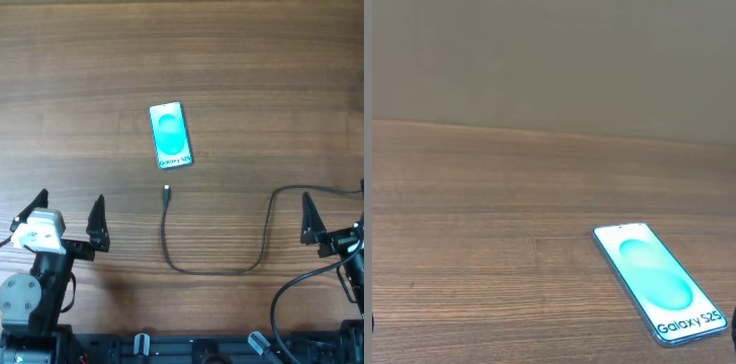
viewer distance to the phone at <660, 280> ... 352mm
the point at <483, 276> camera range ... 333mm
the point at <423, 174> to the phone at <660, 280> straight line ... 300mm
true distance the tabletop at <420, 198> to the point at <533, 162> ... 169mm
depth order the point at <569, 100> vs the tabletop at <420, 198> - farther ... The point at <569, 100>
estimated 3D distance, the point at <569, 100> to the point at <624, 195> ... 204mm
